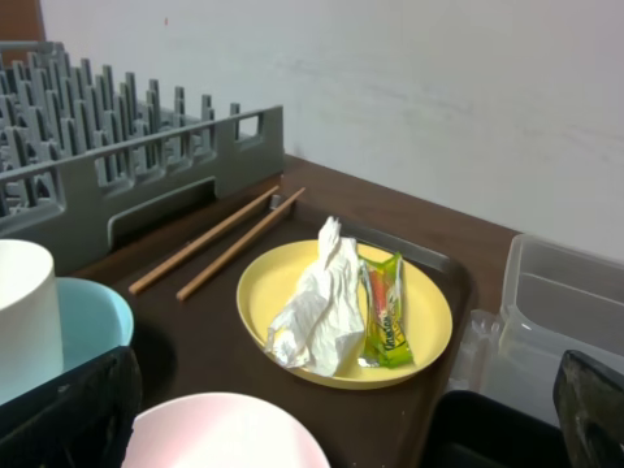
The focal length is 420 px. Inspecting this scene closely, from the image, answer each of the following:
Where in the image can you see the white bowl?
(222, 436)

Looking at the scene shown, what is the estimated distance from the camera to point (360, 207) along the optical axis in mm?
583

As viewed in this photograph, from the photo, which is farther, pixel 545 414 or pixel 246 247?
pixel 246 247

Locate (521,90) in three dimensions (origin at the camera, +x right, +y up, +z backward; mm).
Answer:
(265, 182, -512)

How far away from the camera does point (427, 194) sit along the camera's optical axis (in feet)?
2.058

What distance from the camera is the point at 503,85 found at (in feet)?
1.707

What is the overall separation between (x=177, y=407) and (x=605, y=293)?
0.325m

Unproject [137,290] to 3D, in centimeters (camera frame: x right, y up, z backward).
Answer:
(-14.8, -4.8, -37.1)

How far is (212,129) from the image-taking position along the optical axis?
501 millimetres

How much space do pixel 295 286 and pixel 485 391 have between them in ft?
0.609

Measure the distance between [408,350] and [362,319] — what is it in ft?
0.165

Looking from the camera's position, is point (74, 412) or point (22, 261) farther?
point (22, 261)

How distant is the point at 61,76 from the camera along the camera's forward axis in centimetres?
77.2

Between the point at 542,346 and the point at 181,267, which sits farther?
the point at 181,267

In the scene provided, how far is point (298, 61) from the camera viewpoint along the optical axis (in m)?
0.657

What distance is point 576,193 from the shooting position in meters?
0.521

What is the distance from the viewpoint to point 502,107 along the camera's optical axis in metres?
0.530

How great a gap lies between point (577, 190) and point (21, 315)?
58.2 centimetres
